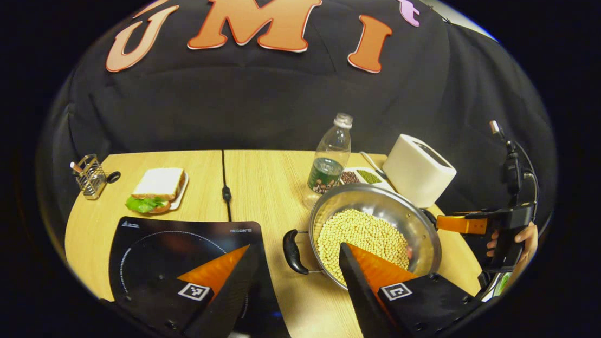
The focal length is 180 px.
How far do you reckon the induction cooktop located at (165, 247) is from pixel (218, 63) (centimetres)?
Straight line: 49.7 centimetres.
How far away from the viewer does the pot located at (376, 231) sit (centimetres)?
Depth: 30.6 centimetres.
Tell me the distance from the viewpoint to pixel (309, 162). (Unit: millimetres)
Somewhere near 541 millimetres.
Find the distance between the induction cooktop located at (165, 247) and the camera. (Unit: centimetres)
18.1 centimetres from the camera.
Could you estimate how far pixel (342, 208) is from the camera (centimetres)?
Looks like 32.5 centimetres.
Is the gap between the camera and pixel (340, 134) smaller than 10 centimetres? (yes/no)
no
